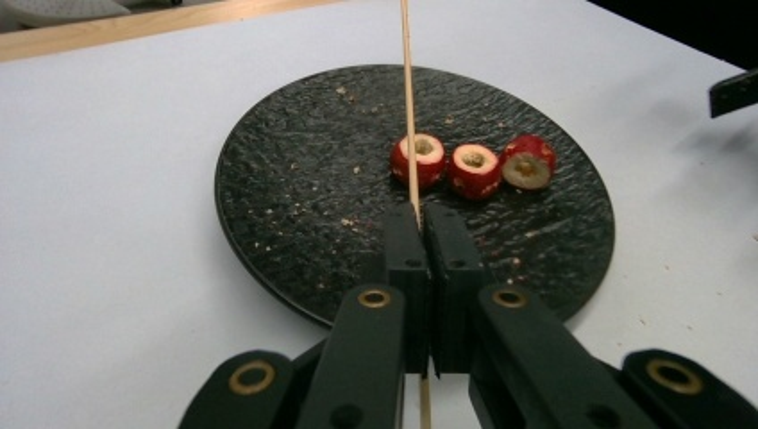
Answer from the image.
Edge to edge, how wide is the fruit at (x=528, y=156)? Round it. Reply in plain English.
The real-world width of the fruit at (x=528, y=156) is close to 3 centimeters.
